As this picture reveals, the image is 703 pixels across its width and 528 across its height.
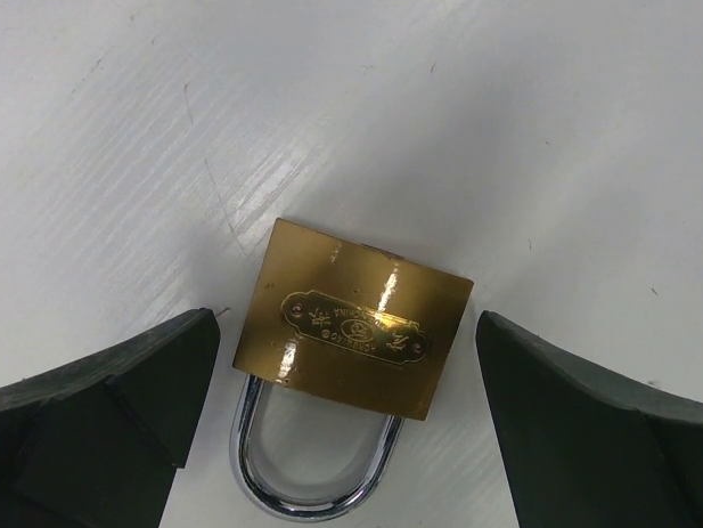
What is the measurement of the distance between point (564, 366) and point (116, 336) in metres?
0.139

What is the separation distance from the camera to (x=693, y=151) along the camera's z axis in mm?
156

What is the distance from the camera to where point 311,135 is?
0.149m

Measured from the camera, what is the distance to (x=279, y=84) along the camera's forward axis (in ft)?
0.480

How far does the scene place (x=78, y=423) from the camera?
0.079 m

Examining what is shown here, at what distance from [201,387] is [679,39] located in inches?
7.79

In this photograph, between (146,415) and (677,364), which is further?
(677,364)

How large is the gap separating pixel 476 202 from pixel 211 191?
9.0cm

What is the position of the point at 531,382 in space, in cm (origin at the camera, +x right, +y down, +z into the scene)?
(4.2, 2.7, 10.2)

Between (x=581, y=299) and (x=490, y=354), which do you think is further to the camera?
(x=581, y=299)

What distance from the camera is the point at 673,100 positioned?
0.505ft

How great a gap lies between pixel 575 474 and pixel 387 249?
0.091 m

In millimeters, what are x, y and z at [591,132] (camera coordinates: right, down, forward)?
(84, -46, 154)

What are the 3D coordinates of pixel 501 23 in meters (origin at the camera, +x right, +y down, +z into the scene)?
(0.050, -0.080, 0.148)

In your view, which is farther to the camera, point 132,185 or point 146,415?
point 132,185

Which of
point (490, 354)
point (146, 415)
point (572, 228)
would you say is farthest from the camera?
point (572, 228)

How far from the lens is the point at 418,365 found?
0.471 ft

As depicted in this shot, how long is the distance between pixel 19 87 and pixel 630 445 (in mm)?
185

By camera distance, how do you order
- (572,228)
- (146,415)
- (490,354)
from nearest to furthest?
(146,415)
(490,354)
(572,228)

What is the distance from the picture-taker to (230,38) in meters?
0.144

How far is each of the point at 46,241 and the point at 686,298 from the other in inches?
8.98

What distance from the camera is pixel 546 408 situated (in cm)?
9.3

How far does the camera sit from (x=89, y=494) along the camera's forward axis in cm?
8.3
